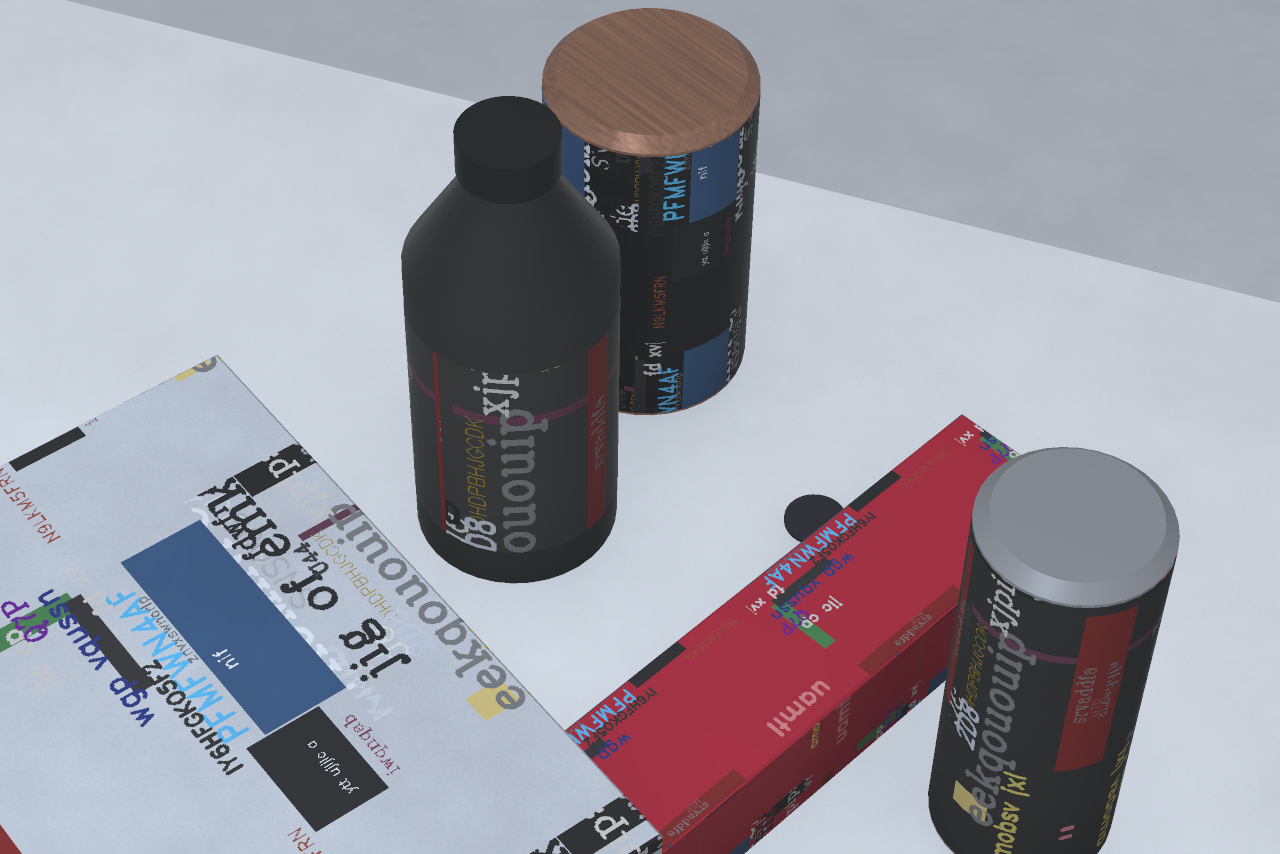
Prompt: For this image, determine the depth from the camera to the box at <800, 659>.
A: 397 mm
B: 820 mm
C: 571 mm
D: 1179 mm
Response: B

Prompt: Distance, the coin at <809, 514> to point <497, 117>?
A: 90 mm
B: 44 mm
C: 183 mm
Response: C

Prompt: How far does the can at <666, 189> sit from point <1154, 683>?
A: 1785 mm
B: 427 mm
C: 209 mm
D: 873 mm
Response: C

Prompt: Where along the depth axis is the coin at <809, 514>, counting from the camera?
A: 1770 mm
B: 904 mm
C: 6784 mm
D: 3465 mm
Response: B

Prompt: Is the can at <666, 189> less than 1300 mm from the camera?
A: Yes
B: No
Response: A

